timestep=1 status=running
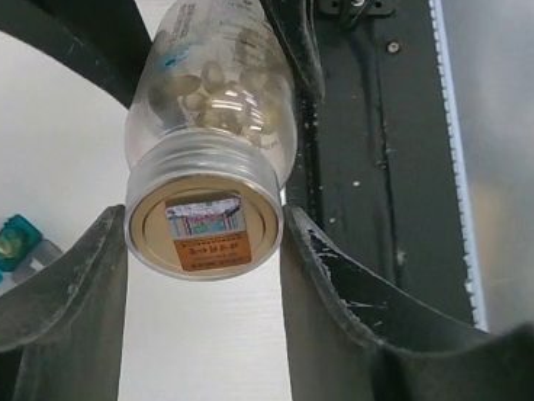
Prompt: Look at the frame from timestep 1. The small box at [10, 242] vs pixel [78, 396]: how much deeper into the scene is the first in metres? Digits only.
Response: 0.329

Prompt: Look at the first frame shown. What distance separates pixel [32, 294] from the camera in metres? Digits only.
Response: 0.089

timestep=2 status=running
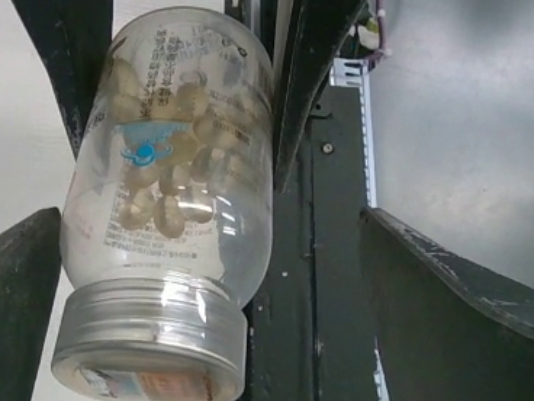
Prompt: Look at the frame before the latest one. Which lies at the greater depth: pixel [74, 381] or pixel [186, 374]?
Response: pixel [186, 374]

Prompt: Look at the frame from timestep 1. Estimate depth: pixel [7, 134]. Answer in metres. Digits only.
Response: 0.448

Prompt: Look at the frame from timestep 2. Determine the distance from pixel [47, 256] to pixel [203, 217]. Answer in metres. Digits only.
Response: 0.042

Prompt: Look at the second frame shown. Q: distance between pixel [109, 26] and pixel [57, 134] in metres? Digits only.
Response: 0.328

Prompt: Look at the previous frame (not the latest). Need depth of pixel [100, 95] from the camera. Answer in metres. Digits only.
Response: 0.465

